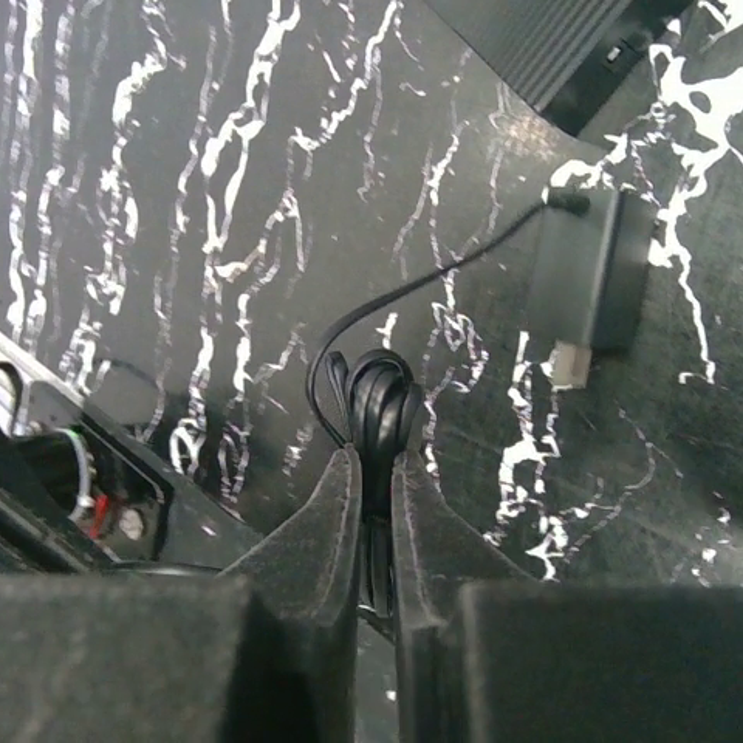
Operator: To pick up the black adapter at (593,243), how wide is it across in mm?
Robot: 40 mm
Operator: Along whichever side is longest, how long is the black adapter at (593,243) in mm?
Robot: 70 mm
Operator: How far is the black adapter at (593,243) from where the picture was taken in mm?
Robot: 234 mm
